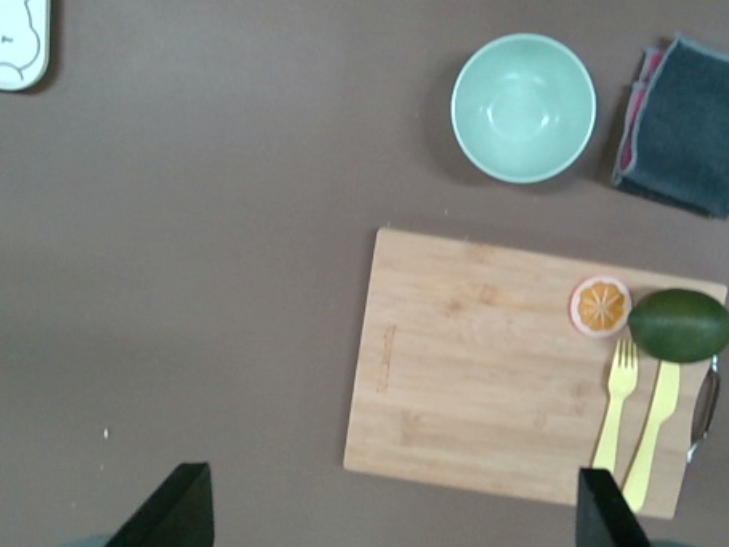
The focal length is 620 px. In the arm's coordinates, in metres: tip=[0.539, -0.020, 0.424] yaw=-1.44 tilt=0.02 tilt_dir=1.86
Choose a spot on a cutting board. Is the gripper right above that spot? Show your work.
Cutting board: at (478, 393)
Where the gripper would land: (434, 267)
Gap right in the image ~ 0.040 m
Gap up in the image ~ -0.121 m
Image right, in the arm's axes = (cos(yaw), sin(yaw)) = (cos(-1.44), sin(-1.44)) = (0.130, -0.991)
Image up, in the arm's axes = (-sin(yaw), cos(yaw)) = (0.991, 0.130)
Move = gap right * image right + gap up * image up = 0.040 * (0.130, -0.991) + (-0.121) * (0.991, 0.130) = (-0.115, -0.055) m
Target = tip + move = (0.539, -0.020) + (-0.115, -0.055) = (0.424, -0.075) m
Distance to move = sqrt((-0.115)**2 + (-0.055)**2) = 0.127 m
Lined up (within 0.02 m)? 0.127 >= 0.02, so no
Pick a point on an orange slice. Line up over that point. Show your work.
Orange slice: at (600, 302)
Where the gripper would land: (434, 267)
Gap right in the image ~ 0.152 m
Gap up in the image ~ -0.033 m
Image right, in the arm's axes = (cos(yaw), sin(yaw)) = (cos(-1.44), sin(-1.44)) = (0.130, -0.991)
Image up, in the arm's axes = (-sin(yaw), cos(yaw)) = (0.991, 0.130)
Move = gap right * image right + gap up * image up = 0.152 * (0.130, -0.991) + (-0.033) * (0.991, 0.130) = (-0.013, -0.155) m
Target = tip + move = (0.539, -0.020) + (-0.013, -0.155) = (0.526, -0.175) m
Distance to move = sqrt((-0.013)**2 + (-0.155)**2) = 0.156 m
Lined up before moving (within 0.02 m)? 0.156 >= 0.02, so no
